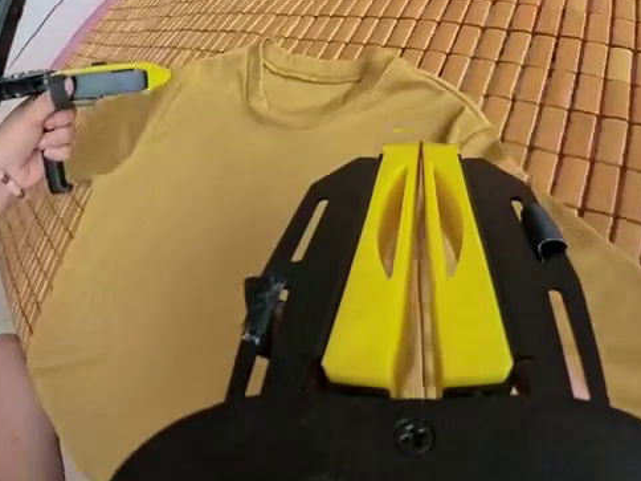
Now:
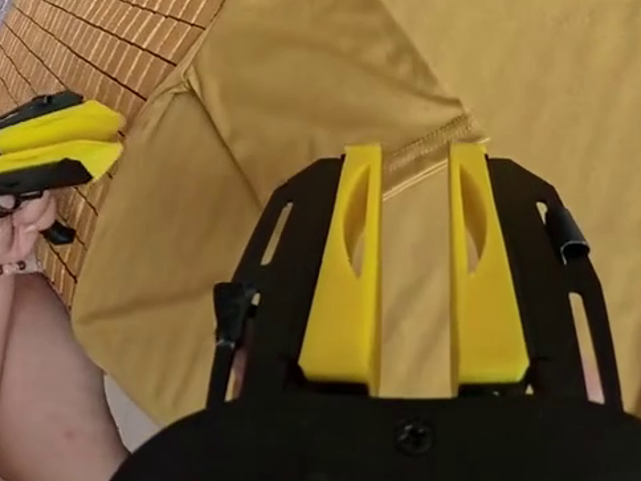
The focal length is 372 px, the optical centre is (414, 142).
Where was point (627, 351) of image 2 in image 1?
hidden
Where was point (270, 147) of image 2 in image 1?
[147, 258]
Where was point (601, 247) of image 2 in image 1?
hidden
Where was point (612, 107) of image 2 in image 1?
hidden
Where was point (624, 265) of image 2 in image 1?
hidden
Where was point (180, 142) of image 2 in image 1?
[104, 251]
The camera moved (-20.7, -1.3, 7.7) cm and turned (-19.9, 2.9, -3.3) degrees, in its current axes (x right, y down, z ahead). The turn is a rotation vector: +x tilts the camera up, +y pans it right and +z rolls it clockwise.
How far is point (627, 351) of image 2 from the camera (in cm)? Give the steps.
Match in image 1: hidden, so can't triangulate
Estimated depth: about 19.1 cm
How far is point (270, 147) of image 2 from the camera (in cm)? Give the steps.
Match in image 1: (147, 258)
Lens distortion: too large to triangulate
Estimated depth: about 26.5 cm
